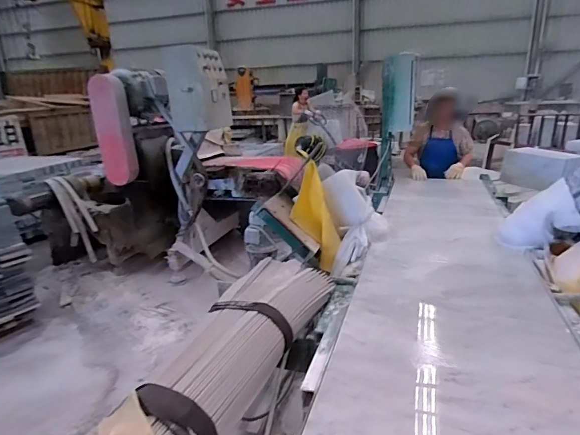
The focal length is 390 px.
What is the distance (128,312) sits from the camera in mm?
2522

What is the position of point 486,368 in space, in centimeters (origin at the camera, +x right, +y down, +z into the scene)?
(47.6, 36.4, 90.6)

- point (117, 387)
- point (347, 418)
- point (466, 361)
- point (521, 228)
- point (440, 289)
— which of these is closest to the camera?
point (347, 418)

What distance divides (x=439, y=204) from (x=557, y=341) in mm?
1611

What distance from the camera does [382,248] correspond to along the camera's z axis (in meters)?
1.636

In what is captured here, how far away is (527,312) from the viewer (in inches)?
44.40

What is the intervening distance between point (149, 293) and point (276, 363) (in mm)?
1794

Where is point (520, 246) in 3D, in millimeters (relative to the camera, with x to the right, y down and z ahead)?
(910, 113, 1473)

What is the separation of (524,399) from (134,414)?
34.26 inches

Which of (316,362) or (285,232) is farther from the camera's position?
(285,232)

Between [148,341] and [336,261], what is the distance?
4.258 feet

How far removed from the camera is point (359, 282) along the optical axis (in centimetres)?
134.4

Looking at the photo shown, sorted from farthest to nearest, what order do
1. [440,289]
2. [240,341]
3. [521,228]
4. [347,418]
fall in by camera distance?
[521,228] > [440,289] > [240,341] > [347,418]

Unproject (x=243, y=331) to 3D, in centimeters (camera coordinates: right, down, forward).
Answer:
(-13.9, 34.5, 118.1)

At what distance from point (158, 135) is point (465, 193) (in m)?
2.112

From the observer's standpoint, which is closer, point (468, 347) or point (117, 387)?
point (468, 347)

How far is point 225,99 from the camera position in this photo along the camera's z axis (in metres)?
2.709

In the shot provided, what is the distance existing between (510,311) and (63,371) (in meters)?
2.168

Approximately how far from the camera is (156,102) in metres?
2.656

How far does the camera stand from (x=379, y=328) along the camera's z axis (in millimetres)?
1104

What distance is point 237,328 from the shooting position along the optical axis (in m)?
1.193

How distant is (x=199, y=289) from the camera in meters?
2.724

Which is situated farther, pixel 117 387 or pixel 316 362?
pixel 117 387
